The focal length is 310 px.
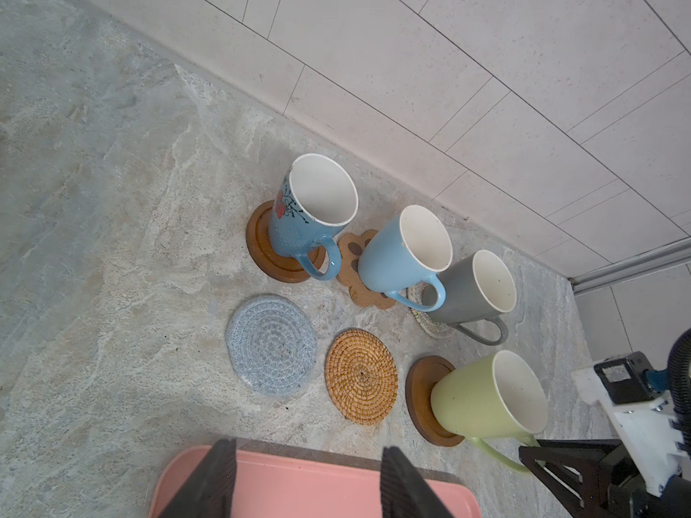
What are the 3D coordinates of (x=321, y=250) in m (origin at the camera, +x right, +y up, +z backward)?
(-0.036, 0.010, -0.430)

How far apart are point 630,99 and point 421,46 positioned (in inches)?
11.78

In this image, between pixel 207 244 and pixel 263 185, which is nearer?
pixel 207 244

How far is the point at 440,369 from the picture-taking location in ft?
1.50

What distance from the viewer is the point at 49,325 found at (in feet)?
0.80

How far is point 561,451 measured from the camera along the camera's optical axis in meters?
0.31

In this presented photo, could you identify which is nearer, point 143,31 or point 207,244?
point 207,244

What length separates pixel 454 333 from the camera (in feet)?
1.71

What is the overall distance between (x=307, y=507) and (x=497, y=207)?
0.61m

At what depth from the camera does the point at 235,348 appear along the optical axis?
0.32 metres

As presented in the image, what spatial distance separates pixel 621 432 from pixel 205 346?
0.37 metres

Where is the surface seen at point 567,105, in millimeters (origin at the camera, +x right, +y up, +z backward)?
(315, 205, -510)

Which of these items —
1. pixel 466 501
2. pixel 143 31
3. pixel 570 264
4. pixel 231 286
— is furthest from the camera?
pixel 570 264

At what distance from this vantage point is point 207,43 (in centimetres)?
45.5

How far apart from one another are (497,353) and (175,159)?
1.424ft

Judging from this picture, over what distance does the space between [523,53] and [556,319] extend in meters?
0.49

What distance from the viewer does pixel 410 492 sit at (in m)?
0.07

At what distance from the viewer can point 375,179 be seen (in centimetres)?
56.9

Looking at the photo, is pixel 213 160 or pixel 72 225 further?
pixel 213 160

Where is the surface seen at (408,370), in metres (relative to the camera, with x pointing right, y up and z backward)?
(0.083, -0.146, -0.439)

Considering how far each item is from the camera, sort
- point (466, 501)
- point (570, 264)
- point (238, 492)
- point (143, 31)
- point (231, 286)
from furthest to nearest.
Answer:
point (570, 264), point (143, 31), point (466, 501), point (231, 286), point (238, 492)

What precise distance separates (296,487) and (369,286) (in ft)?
0.79

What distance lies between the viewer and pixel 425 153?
58.9 cm
